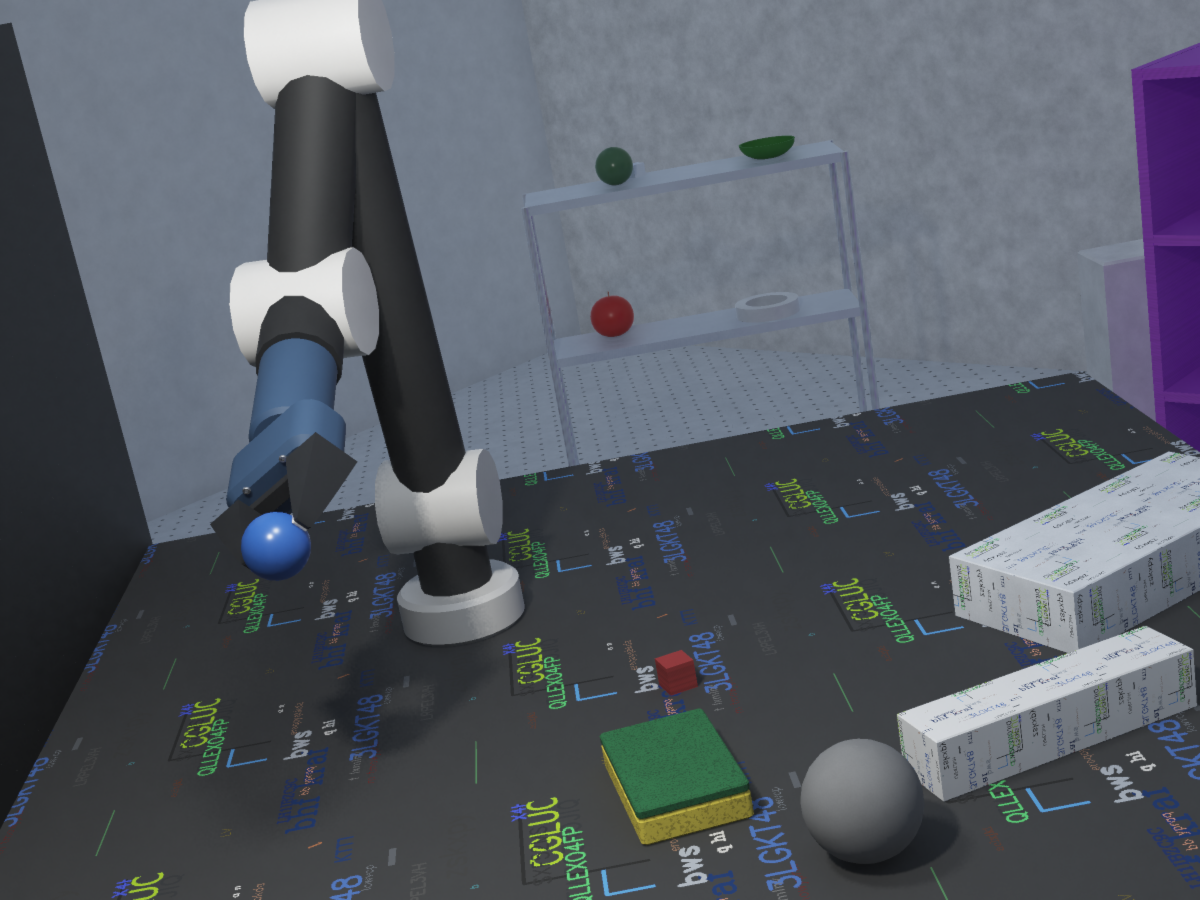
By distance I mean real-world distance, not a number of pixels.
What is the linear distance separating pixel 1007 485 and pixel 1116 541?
266 millimetres

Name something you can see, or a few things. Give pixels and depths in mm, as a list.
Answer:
- cube [676, 672]: 1134 mm

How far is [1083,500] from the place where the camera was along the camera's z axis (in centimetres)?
121.8

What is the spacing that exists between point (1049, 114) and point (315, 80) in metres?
3.23

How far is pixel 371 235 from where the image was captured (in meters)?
1.17

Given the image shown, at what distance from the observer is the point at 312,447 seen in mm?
966

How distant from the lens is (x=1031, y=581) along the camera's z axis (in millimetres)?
1103

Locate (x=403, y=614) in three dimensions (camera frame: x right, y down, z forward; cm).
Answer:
(-15.4, 12.9, 129.4)

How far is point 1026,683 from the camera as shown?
38.76 inches

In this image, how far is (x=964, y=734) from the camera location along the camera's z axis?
37.14 inches

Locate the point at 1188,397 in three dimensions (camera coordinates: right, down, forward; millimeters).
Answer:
(728, -65, 2047)

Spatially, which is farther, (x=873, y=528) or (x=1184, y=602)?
(x=873, y=528)

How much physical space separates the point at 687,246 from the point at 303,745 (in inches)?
154.81

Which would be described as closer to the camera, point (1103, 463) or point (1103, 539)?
point (1103, 539)

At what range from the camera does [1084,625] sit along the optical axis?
1086 mm

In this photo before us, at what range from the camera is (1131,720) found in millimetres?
986

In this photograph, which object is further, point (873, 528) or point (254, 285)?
point (873, 528)

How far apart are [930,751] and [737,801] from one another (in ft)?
0.38
